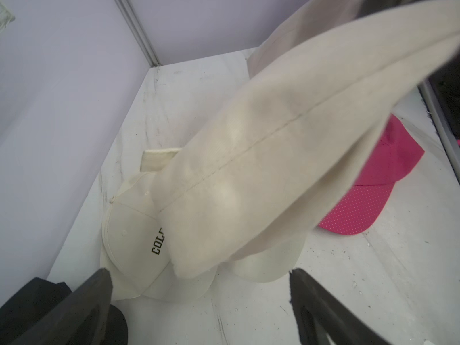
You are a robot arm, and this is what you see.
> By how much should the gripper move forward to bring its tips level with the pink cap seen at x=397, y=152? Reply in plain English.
In the gripper's forward direction, the gap from the tips to the pink cap seen at x=397, y=152 measures 20.2 centimetres.
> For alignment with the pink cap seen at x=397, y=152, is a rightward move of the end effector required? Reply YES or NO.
YES.
